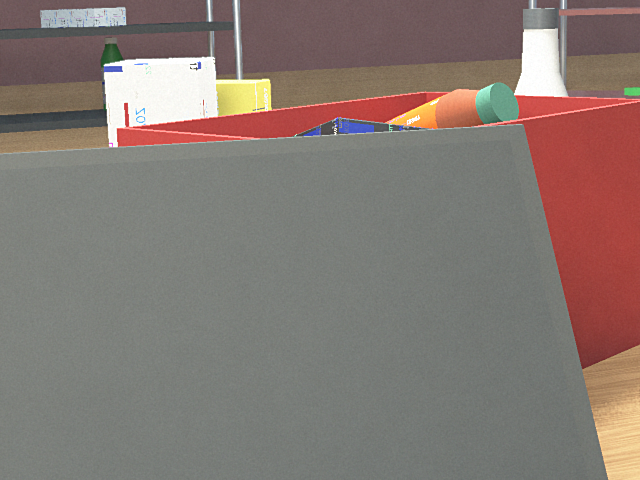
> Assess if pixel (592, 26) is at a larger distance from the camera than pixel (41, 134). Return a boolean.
True
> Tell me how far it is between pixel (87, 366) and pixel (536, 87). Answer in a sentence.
The distance is about 612 mm.
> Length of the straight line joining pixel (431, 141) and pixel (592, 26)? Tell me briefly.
Looks like 4411 mm.
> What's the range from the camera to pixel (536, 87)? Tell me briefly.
Close to 1012 mm.
